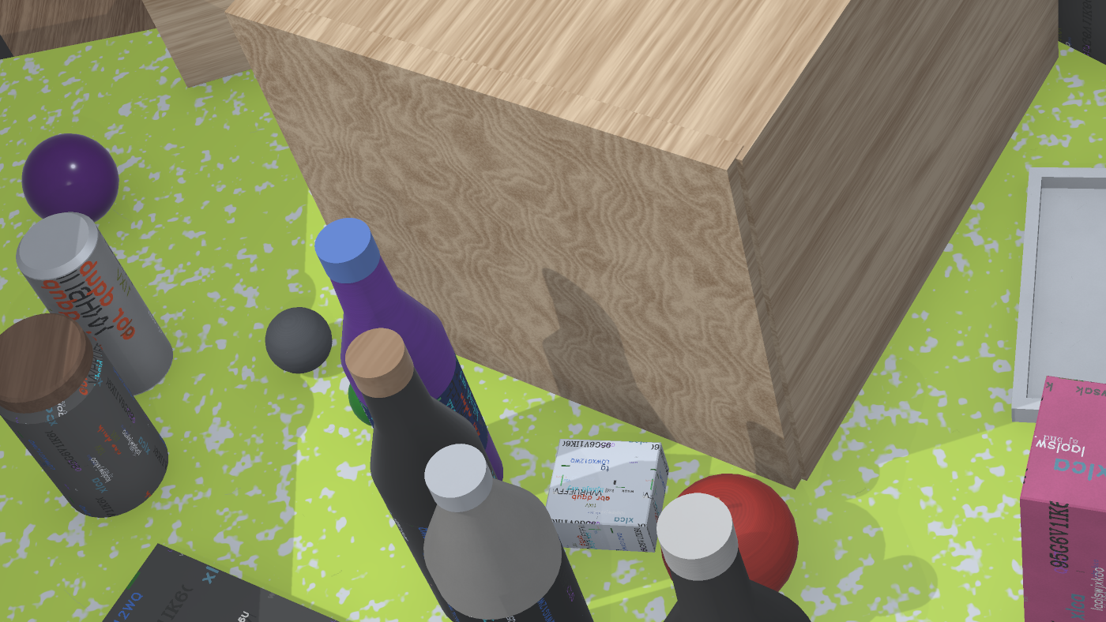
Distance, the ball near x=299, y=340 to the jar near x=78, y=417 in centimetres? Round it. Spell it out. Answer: fifteen centimetres
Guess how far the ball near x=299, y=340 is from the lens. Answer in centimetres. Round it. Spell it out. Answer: one hundred nineteen centimetres
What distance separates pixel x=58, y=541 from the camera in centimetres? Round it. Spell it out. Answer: one hundred eighteen centimetres
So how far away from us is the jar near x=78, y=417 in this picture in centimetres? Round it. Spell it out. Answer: one hundred ten centimetres
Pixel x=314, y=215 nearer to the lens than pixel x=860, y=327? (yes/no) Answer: no
